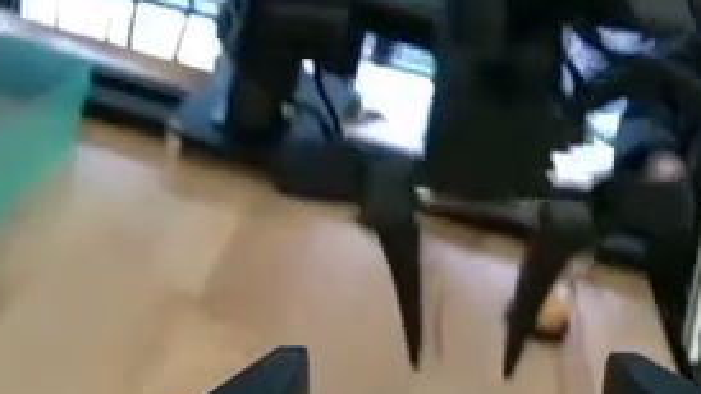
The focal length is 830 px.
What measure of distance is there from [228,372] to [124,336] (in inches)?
2.50

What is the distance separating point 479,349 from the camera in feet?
1.774

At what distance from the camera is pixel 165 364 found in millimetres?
458

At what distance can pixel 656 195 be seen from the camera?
0.362 metres

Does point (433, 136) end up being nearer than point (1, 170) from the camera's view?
Yes

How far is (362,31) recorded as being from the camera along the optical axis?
1022 millimetres

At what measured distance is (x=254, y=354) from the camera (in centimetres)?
48.5

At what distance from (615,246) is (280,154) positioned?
0.289 metres

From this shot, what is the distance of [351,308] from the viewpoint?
0.547 meters

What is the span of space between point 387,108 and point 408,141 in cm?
7.4

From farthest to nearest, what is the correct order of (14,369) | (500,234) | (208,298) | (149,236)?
(500,234) > (149,236) > (208,298) > (14,369)

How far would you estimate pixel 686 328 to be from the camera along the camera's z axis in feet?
1.977

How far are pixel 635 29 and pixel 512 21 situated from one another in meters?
0.062

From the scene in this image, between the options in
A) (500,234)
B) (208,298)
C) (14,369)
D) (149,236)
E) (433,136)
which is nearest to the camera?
(433,136)

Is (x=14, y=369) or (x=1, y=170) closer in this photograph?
(x=14, y=369)

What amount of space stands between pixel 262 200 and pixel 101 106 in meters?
0.163

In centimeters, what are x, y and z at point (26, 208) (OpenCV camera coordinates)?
(-21.6, 0.8, 56.0)

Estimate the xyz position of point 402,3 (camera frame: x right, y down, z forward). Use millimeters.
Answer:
(63, -229, 999)

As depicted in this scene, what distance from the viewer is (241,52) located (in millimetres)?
654

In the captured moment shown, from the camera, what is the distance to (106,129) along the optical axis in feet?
2.239

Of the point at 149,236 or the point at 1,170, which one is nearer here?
the point at 1,170

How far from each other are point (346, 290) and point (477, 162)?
0.219 meters

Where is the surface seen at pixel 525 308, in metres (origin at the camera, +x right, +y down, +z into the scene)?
(0.083, 0.053, 0.386)
